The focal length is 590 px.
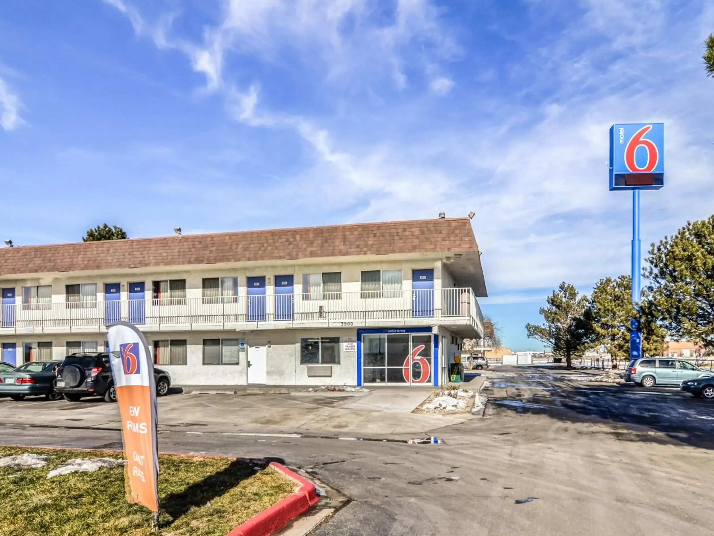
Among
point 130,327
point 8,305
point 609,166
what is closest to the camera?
point 130,327

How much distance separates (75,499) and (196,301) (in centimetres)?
2150

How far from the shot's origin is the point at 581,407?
738 inches

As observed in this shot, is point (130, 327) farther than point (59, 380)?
No

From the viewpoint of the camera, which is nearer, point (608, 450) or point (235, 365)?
point (608, 450)

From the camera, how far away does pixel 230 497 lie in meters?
6.82

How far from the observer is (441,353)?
84.5 feet

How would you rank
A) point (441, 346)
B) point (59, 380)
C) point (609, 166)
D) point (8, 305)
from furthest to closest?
point (609, 166) → point (8, 305) → point (441, 346) → point (59, 380)

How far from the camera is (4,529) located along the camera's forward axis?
562cm

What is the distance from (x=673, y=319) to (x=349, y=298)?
69.9ft

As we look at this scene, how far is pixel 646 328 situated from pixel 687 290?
14.5ft

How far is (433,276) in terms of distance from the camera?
25.0 meters

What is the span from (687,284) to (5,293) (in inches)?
1477

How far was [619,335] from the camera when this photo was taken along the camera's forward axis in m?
44.8

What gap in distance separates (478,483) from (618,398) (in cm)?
1692

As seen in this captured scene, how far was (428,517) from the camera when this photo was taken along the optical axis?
6467 mm

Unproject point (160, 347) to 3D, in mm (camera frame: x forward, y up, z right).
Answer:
(28228, -3758, -9297)

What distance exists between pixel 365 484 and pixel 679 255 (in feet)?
105

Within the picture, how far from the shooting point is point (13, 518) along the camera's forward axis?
5.95 metres

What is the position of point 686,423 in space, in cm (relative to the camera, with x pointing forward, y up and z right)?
(1500, -410, 866)

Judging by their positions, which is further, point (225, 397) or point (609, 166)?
point (609, 166)

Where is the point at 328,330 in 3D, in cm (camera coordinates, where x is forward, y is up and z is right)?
(2601, -276, -123)

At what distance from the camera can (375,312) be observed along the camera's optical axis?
25.1 metres
